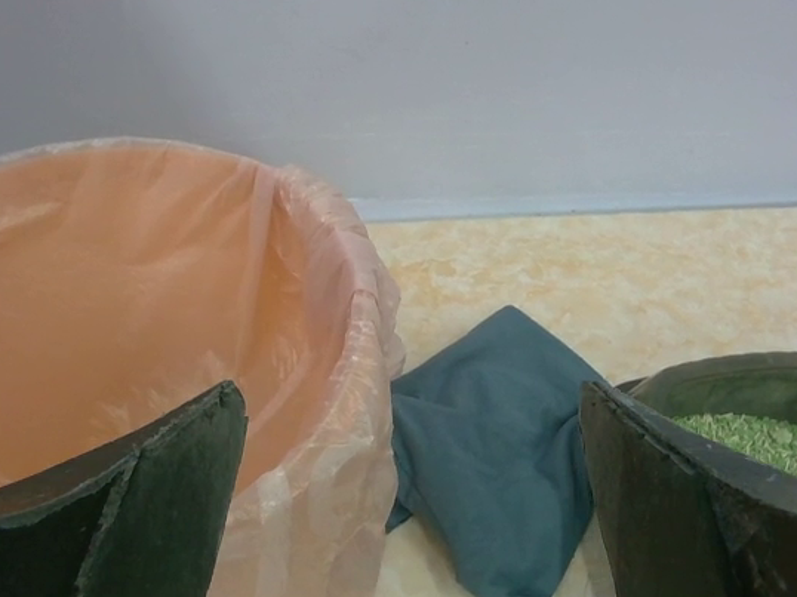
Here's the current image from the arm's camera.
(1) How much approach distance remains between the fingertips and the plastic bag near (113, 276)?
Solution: 15.6 centimeters
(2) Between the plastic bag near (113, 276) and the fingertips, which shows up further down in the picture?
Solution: the fingertips
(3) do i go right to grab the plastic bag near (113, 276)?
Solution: no
